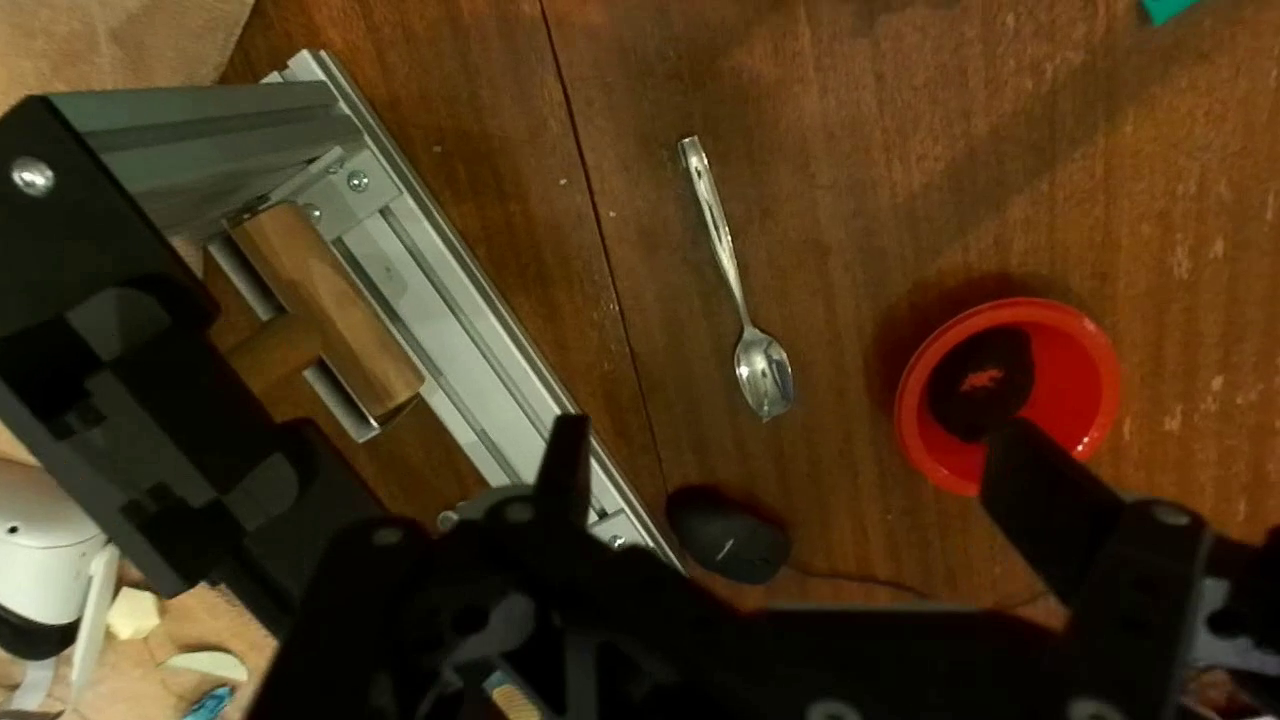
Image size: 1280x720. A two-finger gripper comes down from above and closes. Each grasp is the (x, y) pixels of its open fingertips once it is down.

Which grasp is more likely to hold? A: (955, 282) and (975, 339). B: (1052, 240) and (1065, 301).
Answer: A

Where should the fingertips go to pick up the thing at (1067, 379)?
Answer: [[962, 267], [1005, 341]]

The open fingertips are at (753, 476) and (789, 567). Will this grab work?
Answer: No

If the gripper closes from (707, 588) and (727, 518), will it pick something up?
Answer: No

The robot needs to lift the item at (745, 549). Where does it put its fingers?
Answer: [[688, 561], [767, 498]]

